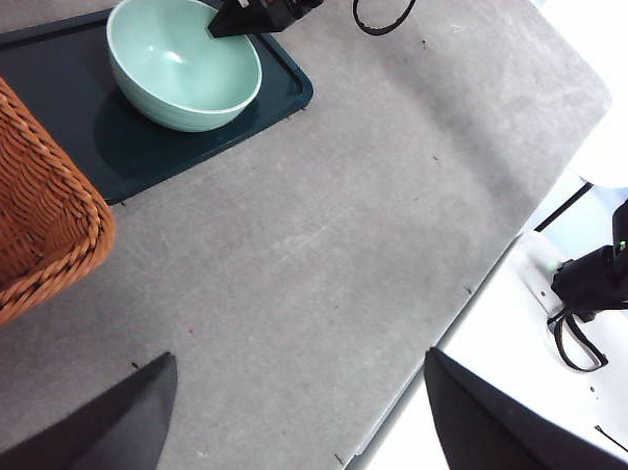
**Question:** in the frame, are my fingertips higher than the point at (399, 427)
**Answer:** Yes

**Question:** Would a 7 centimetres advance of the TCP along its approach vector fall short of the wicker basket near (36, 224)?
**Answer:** Yes

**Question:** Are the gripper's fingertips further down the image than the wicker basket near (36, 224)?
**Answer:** Yes

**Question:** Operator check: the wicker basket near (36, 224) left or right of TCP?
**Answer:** Left

